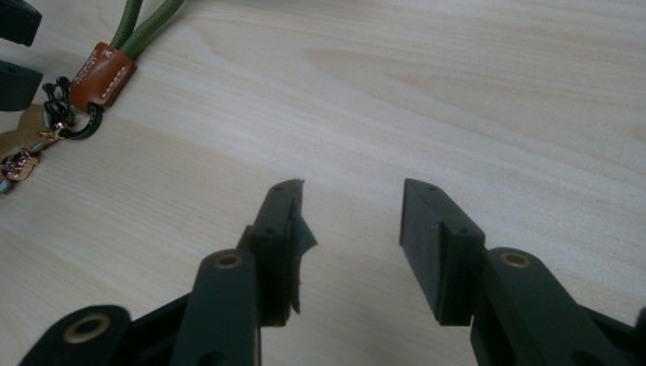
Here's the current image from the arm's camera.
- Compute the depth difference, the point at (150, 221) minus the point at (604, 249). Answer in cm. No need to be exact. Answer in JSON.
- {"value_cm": 4}
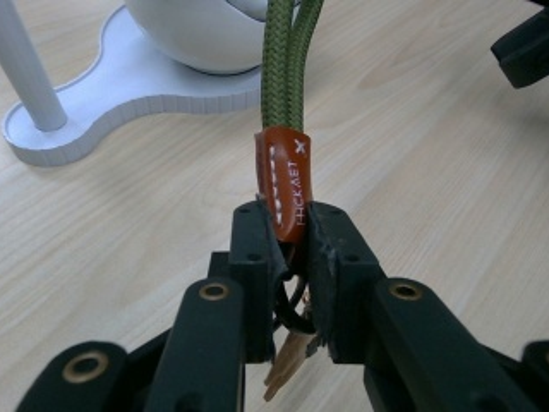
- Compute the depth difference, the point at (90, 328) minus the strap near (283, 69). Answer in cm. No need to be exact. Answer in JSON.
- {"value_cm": 7}
